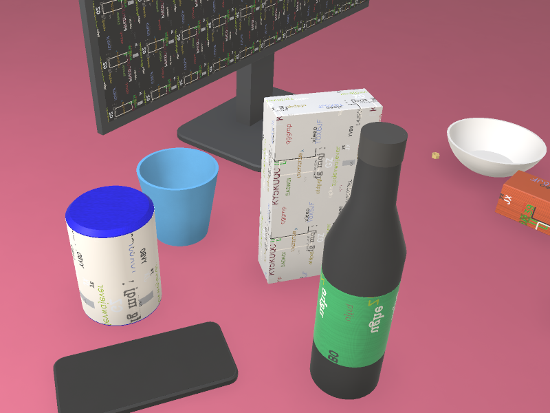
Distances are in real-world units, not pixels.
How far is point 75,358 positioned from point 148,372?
6.5 centimetres

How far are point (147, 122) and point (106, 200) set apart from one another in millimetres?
379

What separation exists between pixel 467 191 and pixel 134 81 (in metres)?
0.429

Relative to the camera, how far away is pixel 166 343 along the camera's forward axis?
52.1 cm

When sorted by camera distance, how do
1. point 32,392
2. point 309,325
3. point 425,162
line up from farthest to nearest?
1. point 425,162
2. point 309,325
3. point 32,392

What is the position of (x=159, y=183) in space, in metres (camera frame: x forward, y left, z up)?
(0.659, 0.128, 0.025)

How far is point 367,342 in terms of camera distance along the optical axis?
45.3 centimetres

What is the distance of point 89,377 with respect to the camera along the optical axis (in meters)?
0.488

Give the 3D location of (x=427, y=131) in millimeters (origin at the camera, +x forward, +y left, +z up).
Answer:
(890, -227, 112)

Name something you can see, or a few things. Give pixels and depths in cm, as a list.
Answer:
- phone (145, 371): 49.5 cm
- monitor (193, 55): 68.1 cm
- bottle (361, 270): 41.2 cm
- cup (183, 204): 60.2 cm

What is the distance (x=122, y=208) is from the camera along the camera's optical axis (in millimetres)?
509

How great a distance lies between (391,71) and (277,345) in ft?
2.253

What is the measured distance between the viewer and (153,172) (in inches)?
25.52

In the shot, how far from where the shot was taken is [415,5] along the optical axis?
1.420m

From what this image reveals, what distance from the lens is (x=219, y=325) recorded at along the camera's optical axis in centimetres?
55.2

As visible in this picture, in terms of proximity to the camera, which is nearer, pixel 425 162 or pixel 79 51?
pixel 425 162

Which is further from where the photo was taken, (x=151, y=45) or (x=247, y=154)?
(x=247, y=154)

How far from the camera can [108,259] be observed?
49.6 cm
